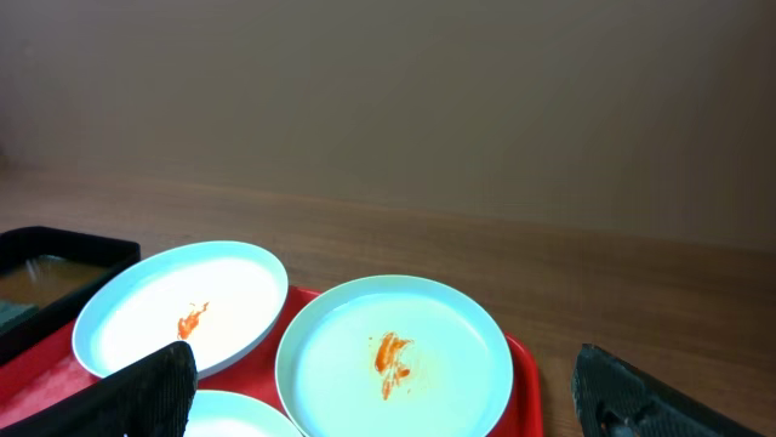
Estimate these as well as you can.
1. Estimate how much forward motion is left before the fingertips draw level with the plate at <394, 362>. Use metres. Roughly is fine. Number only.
0.17
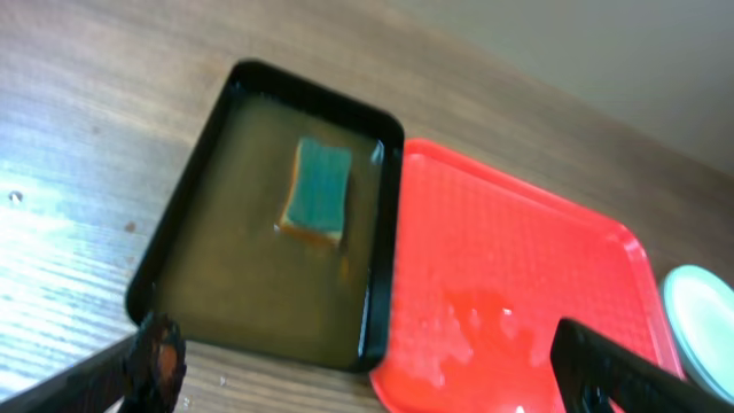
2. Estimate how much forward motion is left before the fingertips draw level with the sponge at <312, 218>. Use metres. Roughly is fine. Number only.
0.22
